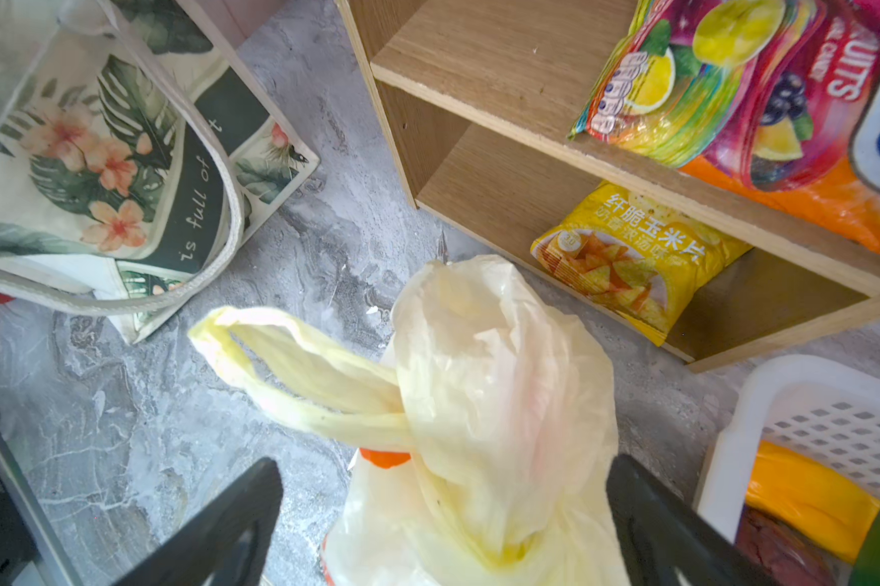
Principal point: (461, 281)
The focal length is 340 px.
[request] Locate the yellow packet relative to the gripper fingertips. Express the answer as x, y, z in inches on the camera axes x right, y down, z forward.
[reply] (6.5, -3.0, 8.0)
